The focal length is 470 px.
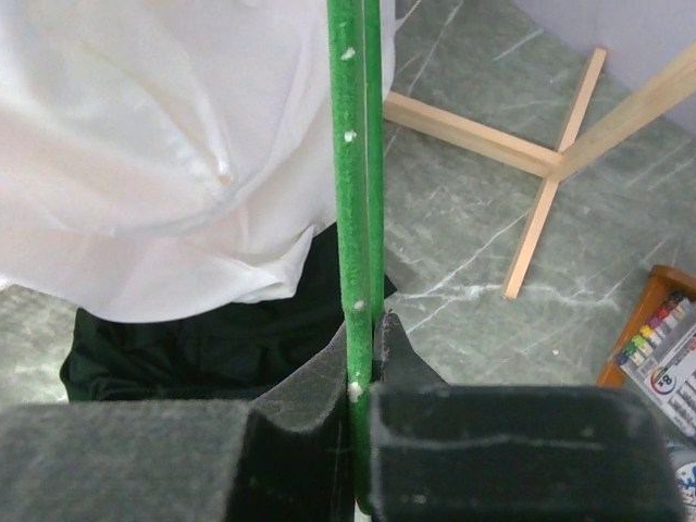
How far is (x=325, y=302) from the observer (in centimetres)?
44.7

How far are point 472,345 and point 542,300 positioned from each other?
3.34 inches

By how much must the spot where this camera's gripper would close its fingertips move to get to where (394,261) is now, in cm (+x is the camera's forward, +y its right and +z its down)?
(33.0, 3.8, -1.7)

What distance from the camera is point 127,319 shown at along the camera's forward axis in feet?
1.222

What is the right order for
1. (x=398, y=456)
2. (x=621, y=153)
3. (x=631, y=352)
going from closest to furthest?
1. (x=398, y=456)
2. (x=631, y=352)
3. (x=621, y=153)

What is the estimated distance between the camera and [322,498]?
0.060 metres

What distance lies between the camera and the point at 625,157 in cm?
46.7

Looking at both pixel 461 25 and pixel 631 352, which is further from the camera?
pixel 461 25

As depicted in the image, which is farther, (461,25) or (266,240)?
(461,25)

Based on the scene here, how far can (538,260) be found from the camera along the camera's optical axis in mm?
467

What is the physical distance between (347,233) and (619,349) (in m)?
0.447

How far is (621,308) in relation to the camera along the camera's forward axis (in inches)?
17.95

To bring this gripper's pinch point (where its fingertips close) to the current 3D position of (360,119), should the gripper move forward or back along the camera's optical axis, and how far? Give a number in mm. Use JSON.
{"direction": "back", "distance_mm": 73}

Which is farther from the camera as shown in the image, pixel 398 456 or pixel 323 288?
pixel 323 288

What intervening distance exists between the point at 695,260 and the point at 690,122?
0.472 ft

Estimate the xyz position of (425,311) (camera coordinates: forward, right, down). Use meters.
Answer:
(0.473, 0.080, 0.051)

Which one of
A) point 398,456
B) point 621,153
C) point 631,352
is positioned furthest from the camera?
point 621,153

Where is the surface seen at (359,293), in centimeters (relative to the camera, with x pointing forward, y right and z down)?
(8.5, 0.2, 0.6)

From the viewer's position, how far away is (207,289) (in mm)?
400

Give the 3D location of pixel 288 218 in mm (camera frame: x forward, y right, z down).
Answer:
(435, -52, -39)

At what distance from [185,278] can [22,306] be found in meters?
0.232

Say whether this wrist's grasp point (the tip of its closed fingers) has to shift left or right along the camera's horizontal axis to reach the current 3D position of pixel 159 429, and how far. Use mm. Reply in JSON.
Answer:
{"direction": "left", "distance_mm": 23}

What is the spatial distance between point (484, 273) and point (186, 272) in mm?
279

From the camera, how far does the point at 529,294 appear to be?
46.5 cm

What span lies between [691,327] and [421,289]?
0.855 ft

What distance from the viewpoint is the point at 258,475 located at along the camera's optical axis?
0.125 feet

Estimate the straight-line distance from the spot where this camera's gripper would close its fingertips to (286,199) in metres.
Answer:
0.296
